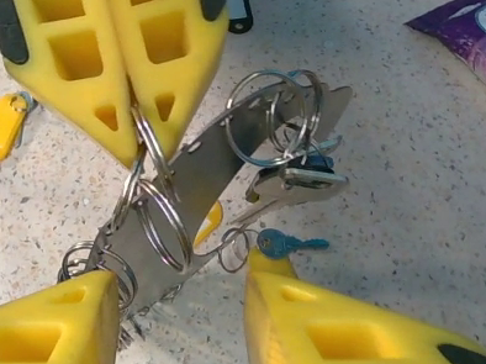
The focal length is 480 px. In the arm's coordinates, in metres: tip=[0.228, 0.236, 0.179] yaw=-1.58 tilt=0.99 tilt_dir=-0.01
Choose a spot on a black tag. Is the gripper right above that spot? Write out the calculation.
Black tag: pixel (238, 6)
Where the gripper would land: (181, 359)
Offset right in the picture ≈ 0.043 m
Offset up in the picture ≈ 0.227 m
Picture right, in the arm's axes = (cos(yaw), sin(yaw)) = (cos(-1.58), sin(-1.58)) = (-0.009, -1.000)
Picture up, in the arm's axes = (-sin(yaw), cos(yaw)) = (1.000, -0.009)
Move = offset right · picture right + offset up · picture up = 0.043 · (-0.009, -1.000) + 0.227 · (1.000, -0.009) = (0.227, -0.045) m
Target = tip + move = (0.228, 0.236) + (0.227, -0.045) = (0.455, 0.191) m
Distance to move = √(0.227² + (-0.045)²) = 0.231 m
Lined up (within 0.02 m)? 0.231 ≥ 0.02, so no
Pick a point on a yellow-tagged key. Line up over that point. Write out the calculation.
Yellow-tagged key: pixel (0, 127)
Where the gripper would land: (181, 359)
Offset right in the picture ≈ -0.111 m
Offset up in the picture ≈ 0.129 m
Picture right, in the arm's axes = (cos(yaw), sin(yaw)) = (cos(-1.58), sin(-1.58)) = (-0.009, -1.000)
Picture up, in the arm's axes = (-sin(yaw), cos(yaw)) = (1.000, -0.009)
Move = offset right · picture right + offset up · picture up = -0.111 · (-0.009, -1.000) + 0.129 · (1.000, -0.009) = (0.130, 0.110) m
Target = tip + move = (0.228, 0.236) + (0.130, 0.110) = (0.358, 0.346) m
Distance to move = √(0.130² + 0.110²) = 0.170 m
Lined up before the move (within 0.02 m)? 0.170 ≥ 0.02, so no
